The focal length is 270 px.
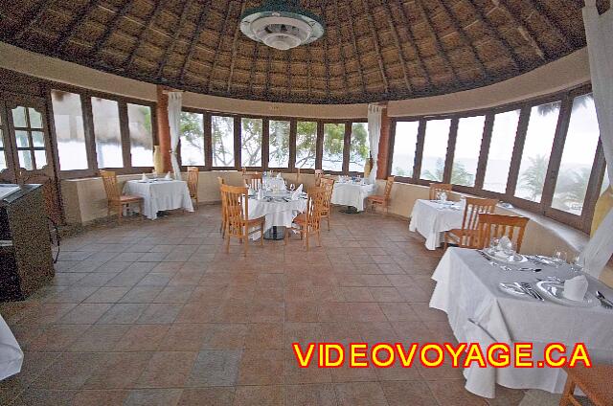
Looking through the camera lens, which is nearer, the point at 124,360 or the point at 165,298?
the point at 124,360

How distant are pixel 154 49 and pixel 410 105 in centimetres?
581

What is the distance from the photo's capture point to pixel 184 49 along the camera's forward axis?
609 centimetres

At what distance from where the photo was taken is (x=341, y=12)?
550cm

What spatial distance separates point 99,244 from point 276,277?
3.03 meters

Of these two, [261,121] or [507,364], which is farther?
[261,121]

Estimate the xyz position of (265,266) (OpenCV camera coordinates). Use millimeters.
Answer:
(-552, 863, 3713)

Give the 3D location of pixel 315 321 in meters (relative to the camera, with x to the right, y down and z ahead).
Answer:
(0.09, 1.11, 2.58)

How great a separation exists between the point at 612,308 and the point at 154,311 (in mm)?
3421

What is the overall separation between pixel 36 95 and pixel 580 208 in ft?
26.0

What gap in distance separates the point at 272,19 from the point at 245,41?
3.77 m

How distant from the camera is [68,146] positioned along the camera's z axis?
5160mm

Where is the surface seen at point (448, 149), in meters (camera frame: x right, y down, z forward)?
(3.11, -1.16, 5.98)

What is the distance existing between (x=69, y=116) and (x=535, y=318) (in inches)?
282

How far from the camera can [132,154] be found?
6320 millimetres

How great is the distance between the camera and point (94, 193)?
17.5ft

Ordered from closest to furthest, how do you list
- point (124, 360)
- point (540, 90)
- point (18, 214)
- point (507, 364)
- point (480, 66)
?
point (507, 364)
point (124, 360)
point (18, 214)
point (540, 90)
point (480, 66)

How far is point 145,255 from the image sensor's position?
156 inches

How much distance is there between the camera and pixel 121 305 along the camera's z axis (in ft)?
8.93

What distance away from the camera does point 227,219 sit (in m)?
4.07

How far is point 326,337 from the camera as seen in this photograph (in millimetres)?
2371

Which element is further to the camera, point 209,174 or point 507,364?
point 209,174

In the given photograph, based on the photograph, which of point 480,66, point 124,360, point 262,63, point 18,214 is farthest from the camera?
point 262,63
